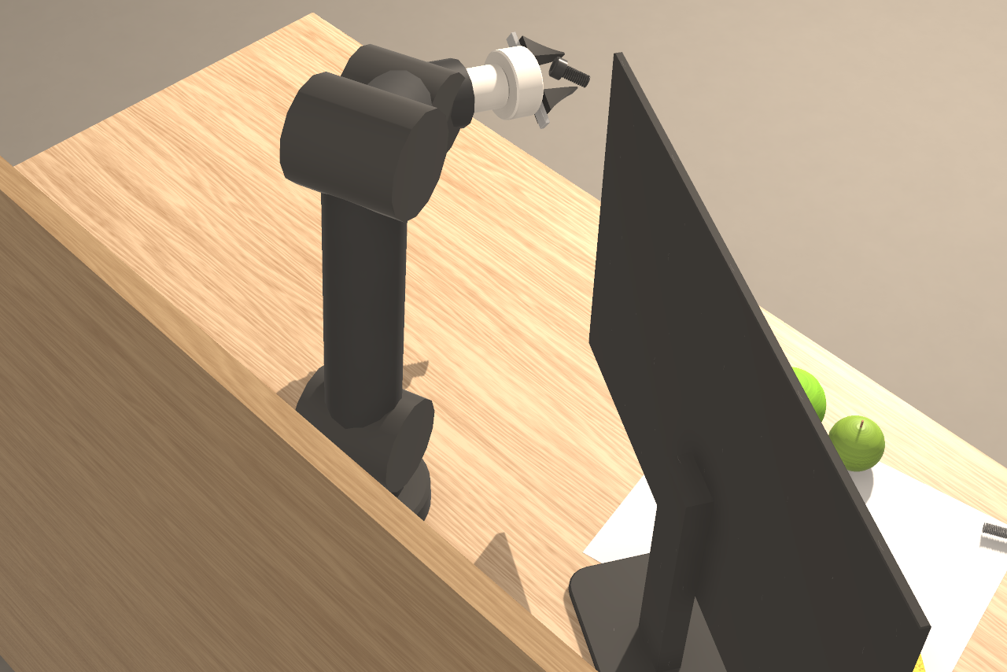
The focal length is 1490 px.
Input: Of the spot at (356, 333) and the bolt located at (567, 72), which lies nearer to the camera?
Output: The spot at (356, 333)
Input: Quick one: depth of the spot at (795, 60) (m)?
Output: 3.28 m
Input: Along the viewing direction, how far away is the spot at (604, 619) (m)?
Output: 1.49 m
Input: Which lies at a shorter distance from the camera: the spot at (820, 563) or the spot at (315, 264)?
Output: The spot at (820, 563)
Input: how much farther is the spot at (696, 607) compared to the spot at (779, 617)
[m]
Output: 0.35 m
